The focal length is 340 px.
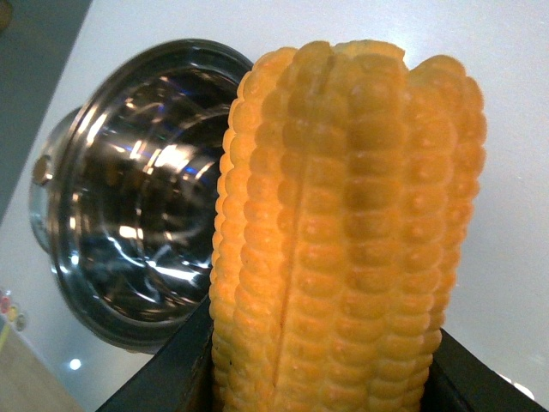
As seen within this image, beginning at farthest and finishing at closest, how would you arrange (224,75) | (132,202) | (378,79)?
(132,202), (224,75), (378,79)

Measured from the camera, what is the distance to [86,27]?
59.3cm

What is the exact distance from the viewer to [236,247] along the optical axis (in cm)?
6.7

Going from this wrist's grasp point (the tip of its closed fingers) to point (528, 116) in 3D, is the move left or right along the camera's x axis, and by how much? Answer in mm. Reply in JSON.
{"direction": "right", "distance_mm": 208}

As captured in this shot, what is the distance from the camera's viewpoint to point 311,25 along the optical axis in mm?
395

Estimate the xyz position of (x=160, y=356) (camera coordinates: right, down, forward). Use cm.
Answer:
(-2.2, 2.8, 6.5)

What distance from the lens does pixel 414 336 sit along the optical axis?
0.203 feet

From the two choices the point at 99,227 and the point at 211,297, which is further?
the point at 99,227

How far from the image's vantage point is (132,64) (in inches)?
11.80

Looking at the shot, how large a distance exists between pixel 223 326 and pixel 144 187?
0.34m

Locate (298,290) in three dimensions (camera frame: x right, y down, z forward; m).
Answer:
(0.004, 0.014, 0.062)

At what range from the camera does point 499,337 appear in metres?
0.27

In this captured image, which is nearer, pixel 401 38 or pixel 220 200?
pixel 220 200

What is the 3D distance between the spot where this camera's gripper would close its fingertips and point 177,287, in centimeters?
27.8

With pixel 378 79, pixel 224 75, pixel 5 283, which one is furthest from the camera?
pixel 5 283

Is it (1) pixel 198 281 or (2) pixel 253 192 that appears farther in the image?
(1) pixel 198 281

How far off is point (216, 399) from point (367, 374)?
0.03 m

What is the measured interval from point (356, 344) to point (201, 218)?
328 millimetres

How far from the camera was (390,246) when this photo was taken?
0.196 ft

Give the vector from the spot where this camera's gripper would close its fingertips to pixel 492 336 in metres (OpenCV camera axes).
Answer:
(0.168, 0.080, 0.173)

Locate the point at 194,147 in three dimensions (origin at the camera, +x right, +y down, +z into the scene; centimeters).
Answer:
(-8.8, -6.9, 37.5)

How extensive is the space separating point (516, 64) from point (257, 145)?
339mm

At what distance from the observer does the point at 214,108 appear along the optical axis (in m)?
0.34

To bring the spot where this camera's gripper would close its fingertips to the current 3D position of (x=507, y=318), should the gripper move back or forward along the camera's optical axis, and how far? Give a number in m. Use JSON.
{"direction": "forward", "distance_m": 0.171}

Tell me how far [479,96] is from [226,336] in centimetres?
6.8

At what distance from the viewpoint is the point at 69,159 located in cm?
32.2

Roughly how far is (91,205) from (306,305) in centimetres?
33.6
